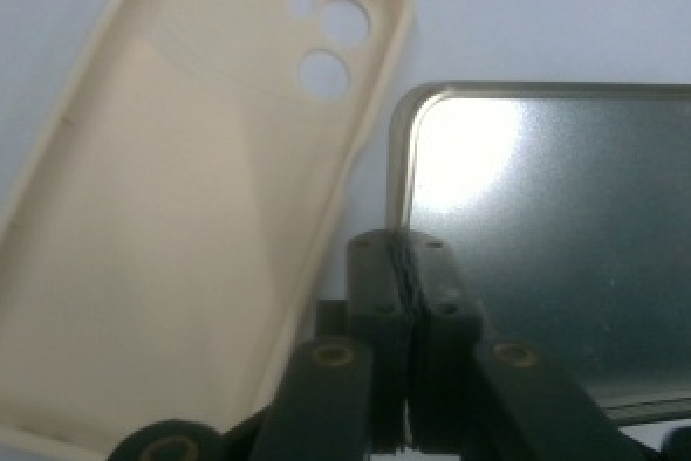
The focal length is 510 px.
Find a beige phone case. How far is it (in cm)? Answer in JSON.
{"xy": [155, 249], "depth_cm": 14.7}
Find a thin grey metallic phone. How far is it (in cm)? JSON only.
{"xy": [612, 249], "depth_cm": 14.4}
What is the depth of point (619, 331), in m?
0.151
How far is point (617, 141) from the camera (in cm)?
13.4
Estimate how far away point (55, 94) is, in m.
0.147
